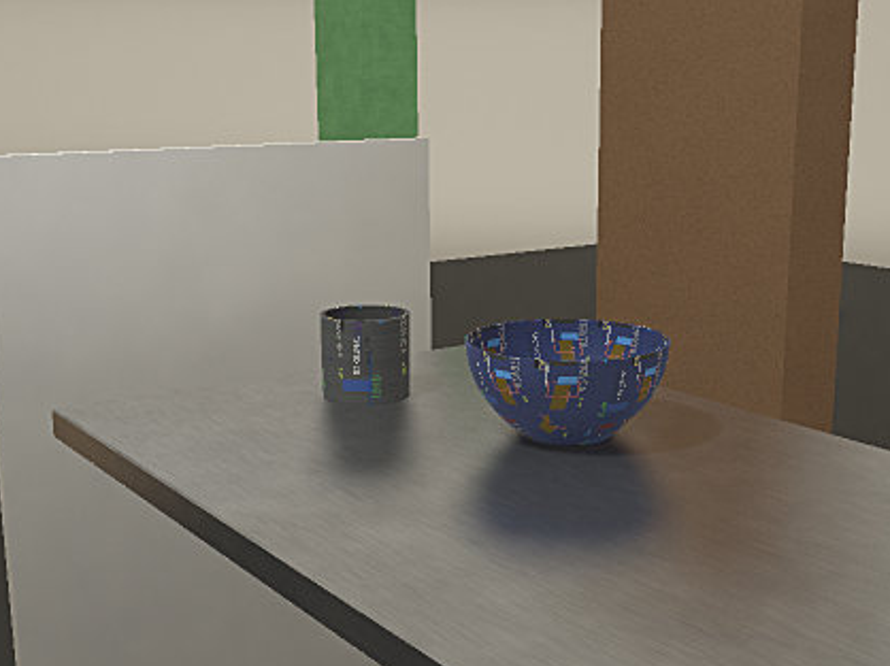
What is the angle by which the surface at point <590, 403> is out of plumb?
approx. 26°
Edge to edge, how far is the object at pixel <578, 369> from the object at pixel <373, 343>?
approx. 10 cm
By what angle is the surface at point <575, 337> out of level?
approx. 80°
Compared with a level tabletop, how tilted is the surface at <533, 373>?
approx. 83°
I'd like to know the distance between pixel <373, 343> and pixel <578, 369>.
approx. 26 cm
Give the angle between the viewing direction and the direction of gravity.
approx. 78°
